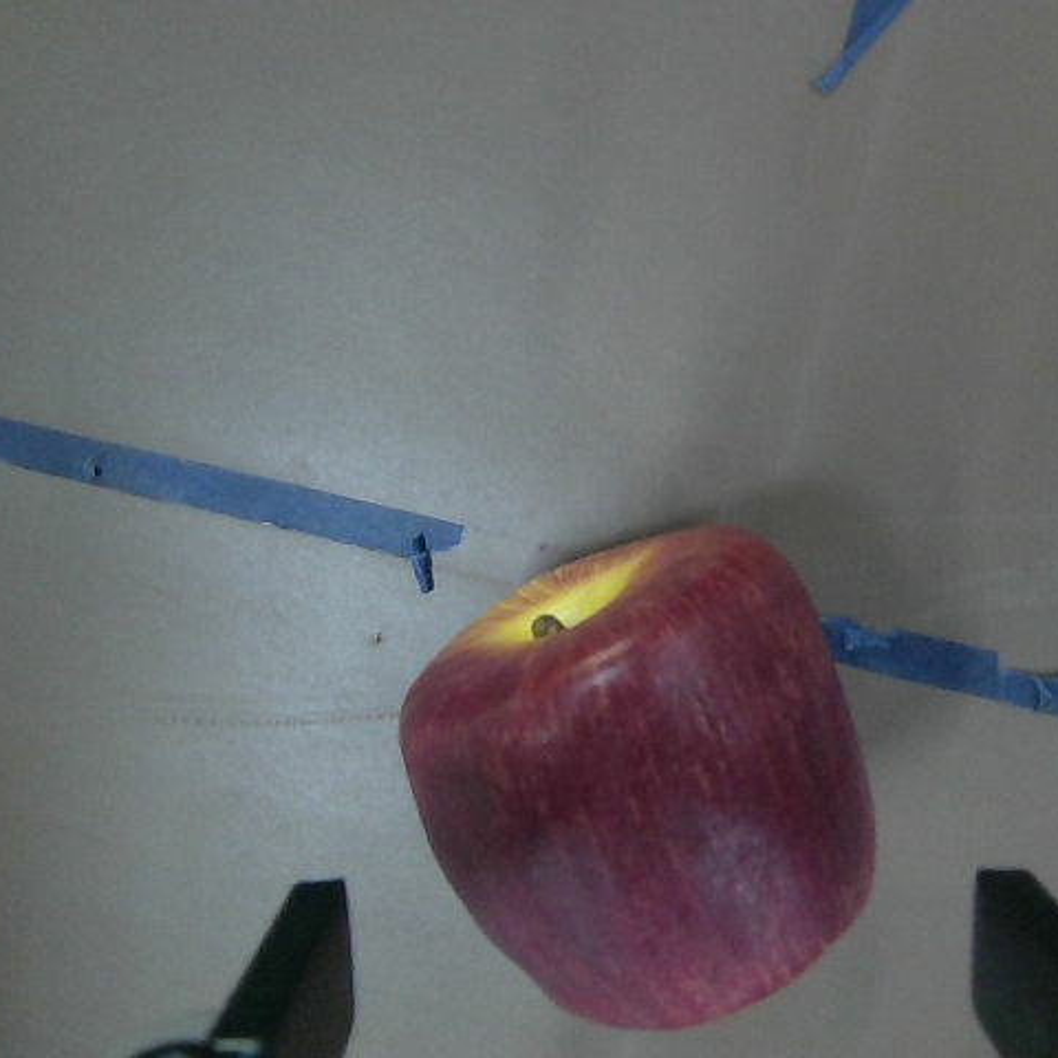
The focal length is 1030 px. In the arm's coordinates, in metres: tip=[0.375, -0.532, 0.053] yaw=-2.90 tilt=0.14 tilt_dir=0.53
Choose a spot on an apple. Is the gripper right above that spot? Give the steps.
Apple: at (631, 748)
Where the gripper would land: (655, 898)
Gap right in the picture ~ -0.002 m
Gap up in the picture ~ 0.029 m
Picture right, in the arm's axes = (cos(yaw), sin(yaw)) = (cos(-2.90), sin(-2.90)) = (-0.971, -0.239)
Picture up, in the arm's axes = (-sin(yaw), cos(yaw)) = (0.239, -0.971)
Move = gap right * picture right + gap up * picture up = -0.002 * (-0.971, -0.239) + 0.029 * (0.239, -0.971) = (0.009, -0.028) m
New position = tip + move = (0.375, -0.532) + (0.009, -0.028) = (0.384, -0.560) m
Distance to move = sqrt(0.009**2 + (-0.028)**2) = 0.029 m
Lined up (within 0.02 m)? 0.029 >= 0.02, so no
